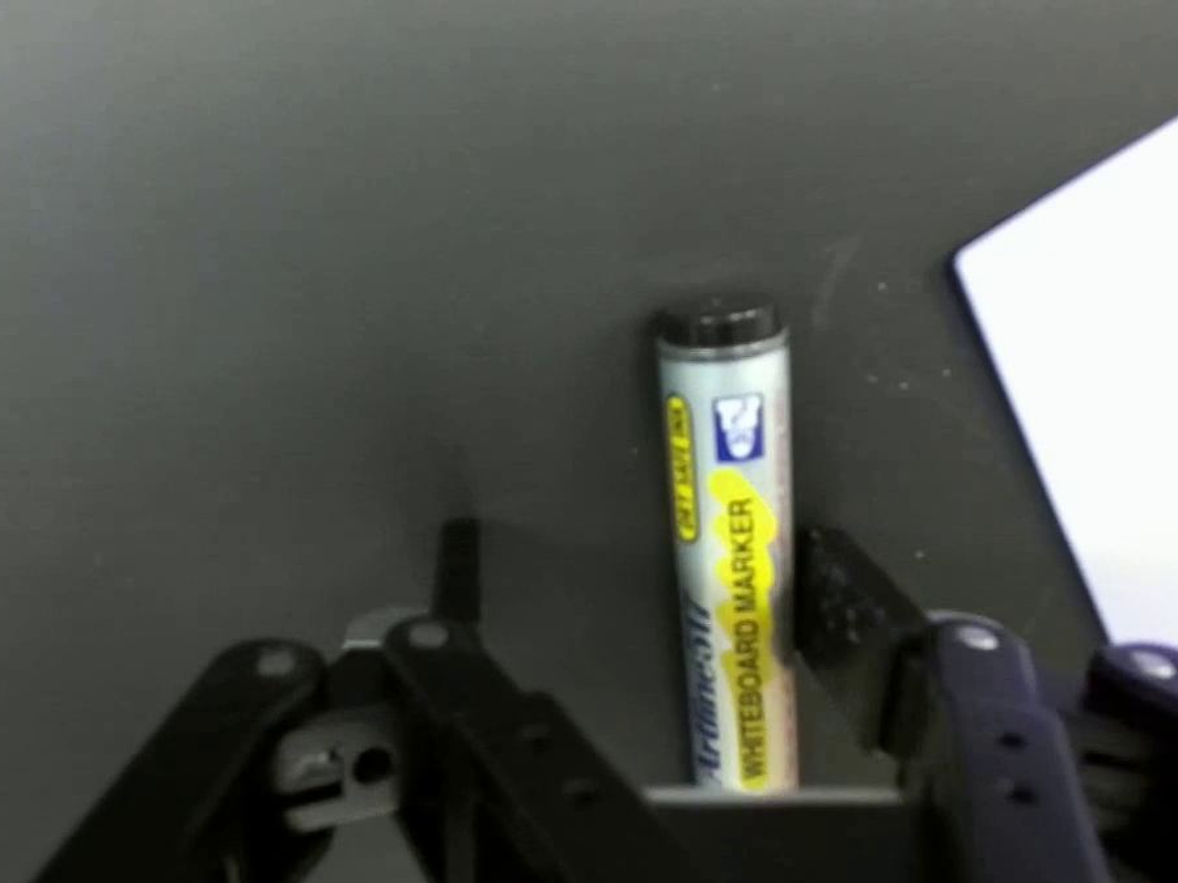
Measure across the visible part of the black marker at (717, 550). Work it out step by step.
True size ≈ 1.8 cm
Edges: (674, 553), (790, 546)
Size in pixels = √((790 − 674)² + (553 − 546)²) = 116 px
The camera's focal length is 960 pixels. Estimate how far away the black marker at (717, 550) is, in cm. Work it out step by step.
Depth = focal length × true size ÷ size in pixels = 960 × 1.8 ÷ 116 = 14.9 cm
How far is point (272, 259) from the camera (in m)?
0.149
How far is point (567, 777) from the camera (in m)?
0.090
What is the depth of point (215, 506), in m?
0.163
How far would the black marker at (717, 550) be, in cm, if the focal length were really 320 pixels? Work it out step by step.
Depth = focal length × true size ÷ size in pixels = 320 × 1.8 ÷ 116 = 5.0 cm
